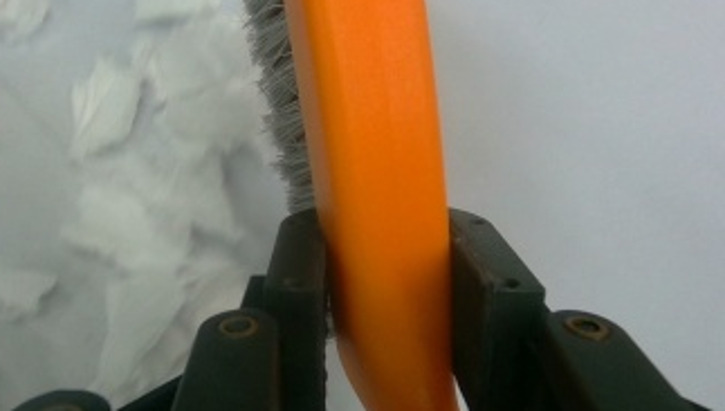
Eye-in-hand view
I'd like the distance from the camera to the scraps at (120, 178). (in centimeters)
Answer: 18.6
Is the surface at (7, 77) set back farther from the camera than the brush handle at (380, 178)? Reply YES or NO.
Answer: YES.
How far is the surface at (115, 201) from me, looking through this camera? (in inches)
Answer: 7.3
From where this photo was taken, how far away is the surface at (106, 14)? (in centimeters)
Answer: 20.8
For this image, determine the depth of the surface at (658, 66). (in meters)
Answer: 0.242
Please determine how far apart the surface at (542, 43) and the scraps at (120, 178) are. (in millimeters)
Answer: 196
